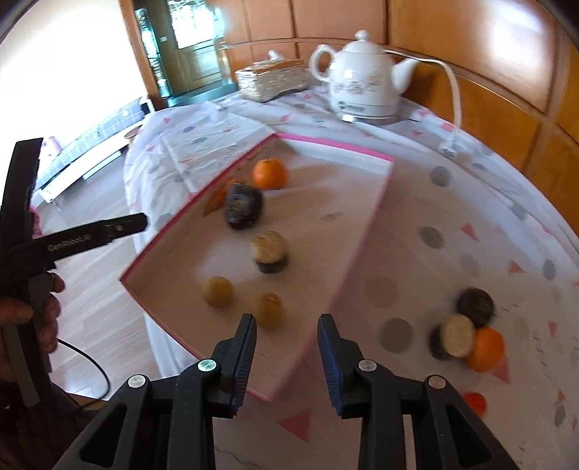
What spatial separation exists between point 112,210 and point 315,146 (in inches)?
61.07

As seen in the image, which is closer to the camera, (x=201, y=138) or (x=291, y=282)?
(x=291, y=282)

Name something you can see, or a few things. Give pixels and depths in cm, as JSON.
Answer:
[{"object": "cut chunk", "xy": [456, 335], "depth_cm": 13.8}]

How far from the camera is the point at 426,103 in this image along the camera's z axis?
1.307 feet

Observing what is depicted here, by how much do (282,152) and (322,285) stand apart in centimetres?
23.0

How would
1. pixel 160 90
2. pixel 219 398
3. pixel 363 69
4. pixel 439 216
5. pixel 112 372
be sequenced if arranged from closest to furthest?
1. pixel 219 398
2. pixel 439 216
3. pixel 363 69
4. pixel 112 372
5. pixel 160 90

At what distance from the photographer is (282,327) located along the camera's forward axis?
179 millimetres

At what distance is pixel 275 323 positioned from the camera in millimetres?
169

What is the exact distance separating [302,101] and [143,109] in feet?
6.395

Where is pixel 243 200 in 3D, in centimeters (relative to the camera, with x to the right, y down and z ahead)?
(-4.7, -3.6, 24.1)

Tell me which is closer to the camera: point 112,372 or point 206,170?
point 206,170

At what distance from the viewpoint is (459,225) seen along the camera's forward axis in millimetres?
235

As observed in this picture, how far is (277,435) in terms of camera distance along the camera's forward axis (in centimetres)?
12.5

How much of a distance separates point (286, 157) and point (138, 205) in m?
0.264

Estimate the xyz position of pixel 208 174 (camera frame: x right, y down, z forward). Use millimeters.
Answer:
(-122, -94, 341)

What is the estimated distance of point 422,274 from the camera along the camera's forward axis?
0.656ft

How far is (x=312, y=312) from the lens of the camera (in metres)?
0.185

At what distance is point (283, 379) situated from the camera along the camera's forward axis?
127 millimetres
